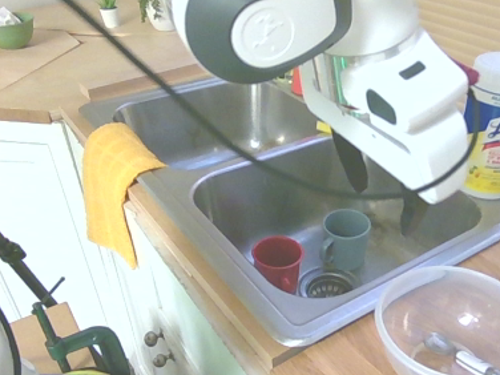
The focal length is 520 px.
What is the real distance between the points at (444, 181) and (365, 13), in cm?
14.1
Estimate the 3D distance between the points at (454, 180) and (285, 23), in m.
0.18
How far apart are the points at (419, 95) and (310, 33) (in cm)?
9.3
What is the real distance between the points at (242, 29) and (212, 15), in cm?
2.0
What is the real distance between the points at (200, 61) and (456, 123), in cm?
19.2
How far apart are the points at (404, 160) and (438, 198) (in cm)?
4.1
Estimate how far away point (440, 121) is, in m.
0.39
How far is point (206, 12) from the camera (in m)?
0.31
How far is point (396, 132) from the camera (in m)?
0.40
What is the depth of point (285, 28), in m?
0.32
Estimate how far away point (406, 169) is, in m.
0.43
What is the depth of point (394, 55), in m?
0.38
